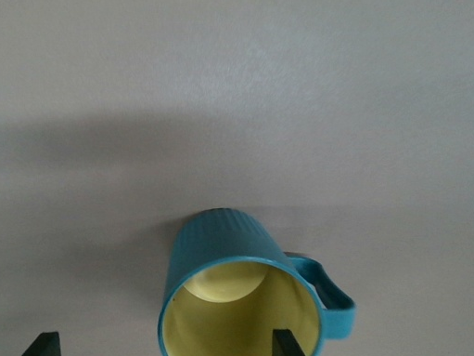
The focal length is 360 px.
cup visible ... true
